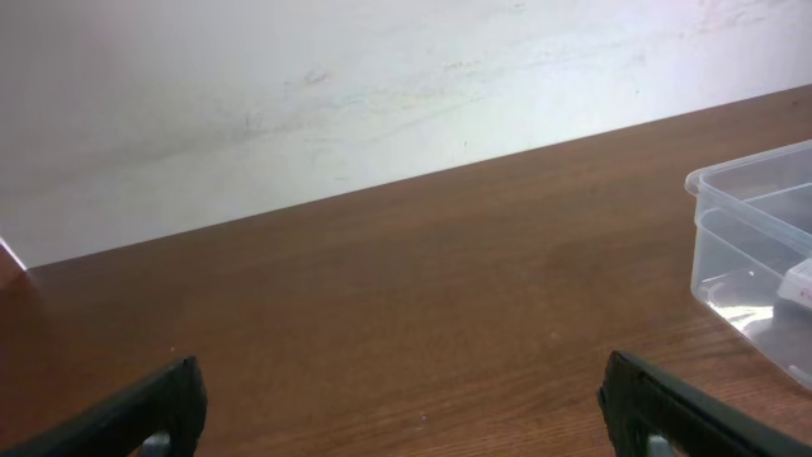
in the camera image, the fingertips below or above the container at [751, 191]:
below
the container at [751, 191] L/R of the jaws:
right
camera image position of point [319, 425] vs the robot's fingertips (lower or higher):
lower
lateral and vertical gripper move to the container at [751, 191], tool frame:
right 24.6 cm / down 3.1 cm
